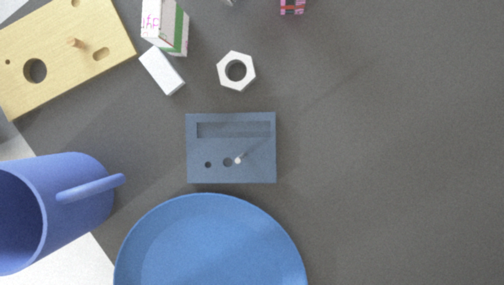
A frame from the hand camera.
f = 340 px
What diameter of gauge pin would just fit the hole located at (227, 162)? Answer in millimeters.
Roughly 9 mm
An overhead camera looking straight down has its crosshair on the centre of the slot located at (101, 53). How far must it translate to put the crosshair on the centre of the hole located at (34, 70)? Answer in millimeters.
Roughly 70 mm
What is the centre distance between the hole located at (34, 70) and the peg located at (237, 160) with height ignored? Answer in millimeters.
Roughly 222 mm
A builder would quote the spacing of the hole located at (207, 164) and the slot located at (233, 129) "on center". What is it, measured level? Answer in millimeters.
Roughly 41 mm
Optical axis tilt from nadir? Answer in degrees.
Roughly 6 degrees
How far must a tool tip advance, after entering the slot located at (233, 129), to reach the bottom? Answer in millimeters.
Roughly 4 mm
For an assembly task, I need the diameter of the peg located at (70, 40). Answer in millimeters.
Roughly 9 mm
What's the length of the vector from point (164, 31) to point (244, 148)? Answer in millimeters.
Roughly 123 mm
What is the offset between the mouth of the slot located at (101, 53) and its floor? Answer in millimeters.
Roughly 6 mm
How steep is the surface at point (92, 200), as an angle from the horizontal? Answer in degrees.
Roughly 90 degrees
